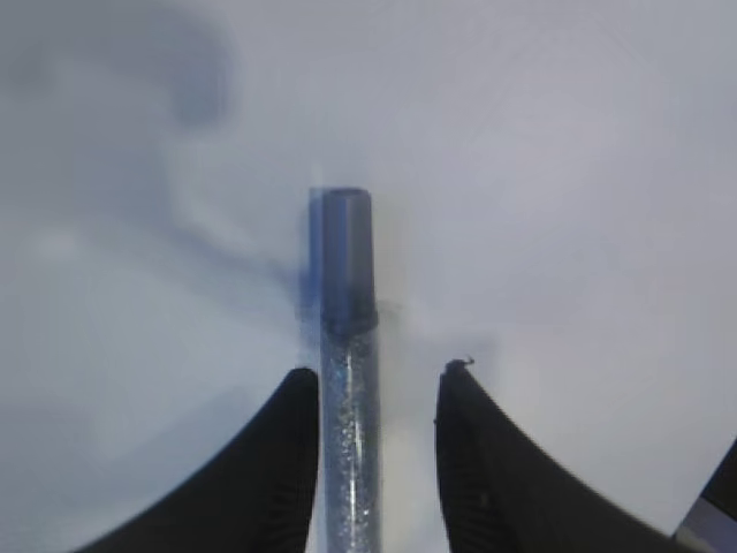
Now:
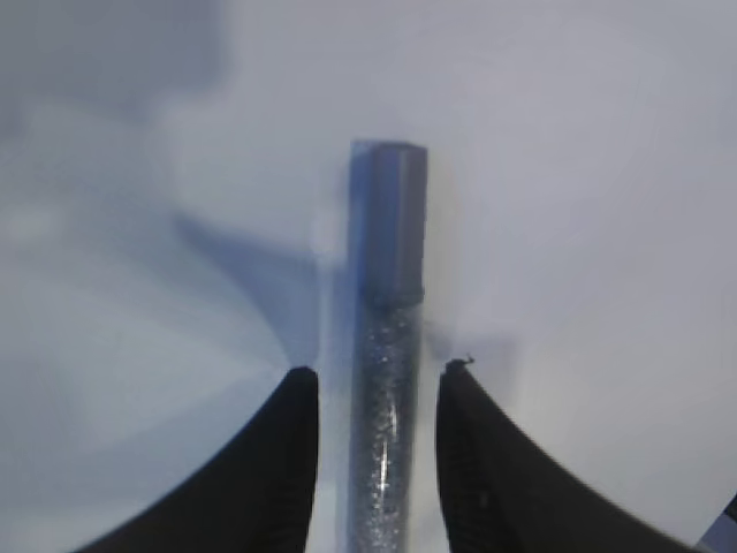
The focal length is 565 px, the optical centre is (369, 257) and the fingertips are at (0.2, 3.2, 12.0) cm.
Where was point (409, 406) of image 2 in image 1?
[371, 421]
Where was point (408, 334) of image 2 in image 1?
[365, 356]
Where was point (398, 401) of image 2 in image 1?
[360, 418]
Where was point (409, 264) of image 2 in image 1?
[362, 294]
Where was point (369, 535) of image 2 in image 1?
[342, 545]
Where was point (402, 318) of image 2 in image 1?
[359, 343]
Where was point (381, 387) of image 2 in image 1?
[344, 406]
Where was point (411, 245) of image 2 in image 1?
[362, 278]
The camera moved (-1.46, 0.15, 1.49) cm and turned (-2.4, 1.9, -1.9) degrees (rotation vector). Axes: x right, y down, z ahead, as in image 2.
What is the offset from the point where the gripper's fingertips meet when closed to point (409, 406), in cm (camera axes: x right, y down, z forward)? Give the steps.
In image 1: (371, 421)
Lens distortion: small
Corrected for the turn = (371, 421) rotated by (2.4, -1.9, 1.9) degrees = (347, 395)
Disparity in x = 347 − 409 = -62 px
Pixels from centre = 347 − 369 = -22 px
Depth = (focal length × move right − pixels from centre × move ahead) / disparity = (565 × (-1.46) − (-22) × 1.49) / (-62) = (-824.9 − (-32.78)) / (-62) = -792.12 / (-62) = 12.8 cm
Right of the camera = (x − centre x) × depth / focal length = (409 − 369) × 12.8 / 565 = 0.9 cm
Down from the camera = (y − centre y) × depth / focal length = (406 − 257) × 12.8 / 565 = 3.4 cm
Offset = (right, down, depth) − fingertips = (0.9, 3.4, 12.8) − (0.2, 3.2, 12.0) = (0.7, 0.2, 0.8) cm
Between the fingers? maybe
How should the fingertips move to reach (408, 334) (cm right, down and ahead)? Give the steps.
In image 1: (365, 356)
Lens distortion: small
Corrected for the turn = (365, 356) rotated by (2.4, -1.9, 1.9) degrees = (343, 331)
Disparity in x = 343 − 408 = -65 px
Pixels from centre = 343 − 369 = -26 px
Depth = (focal length × move right − pixels from centre × move ahead) / disparity = (565 × (-1.46) − (-26) × 1.49) / (-65) = (-824.9 − (-38.74)) / (-65) = -786.16 / (-65) = 12.1 cm
Right of the camera = (x − centre x) × depth / focal length = (408 − 369) × 12.1 / 565 = 0.8 cm
Down from the camera = (y − centre y) × depth / focal length = (334 − 257) × 12.1 / 565 = 1.6 cm
Offset = (right, down, depth) − fingertips = (0.8, 1.6, 12.1) − (0.2, 3.2, 12.0) = (0.6, -1.6, 0.1) cm
Between the fingers? maybe
